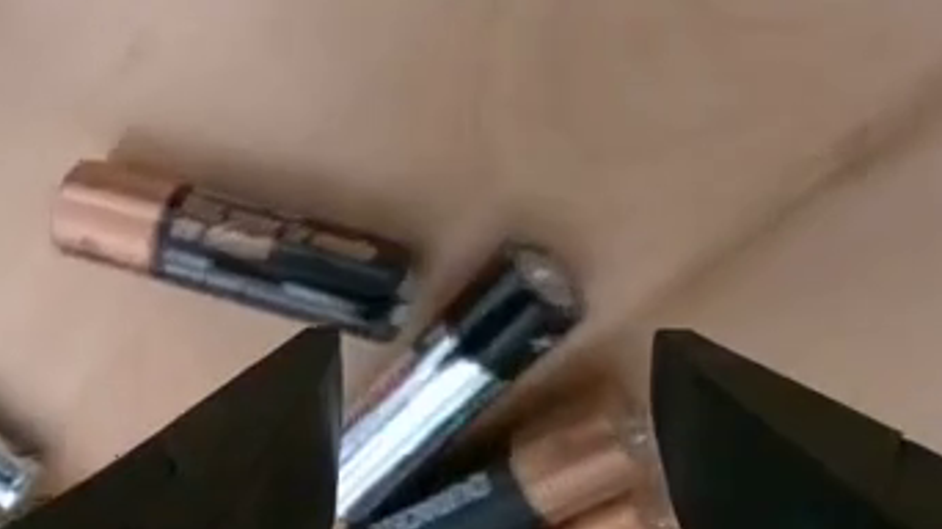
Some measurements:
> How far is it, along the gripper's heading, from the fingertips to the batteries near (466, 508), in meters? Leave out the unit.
0.007
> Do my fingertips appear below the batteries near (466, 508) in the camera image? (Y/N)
N
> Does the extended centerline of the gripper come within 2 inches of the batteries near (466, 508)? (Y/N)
Y
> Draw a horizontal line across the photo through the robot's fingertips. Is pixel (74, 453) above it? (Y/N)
N
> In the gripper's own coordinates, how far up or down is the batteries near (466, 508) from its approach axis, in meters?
down: 0.026
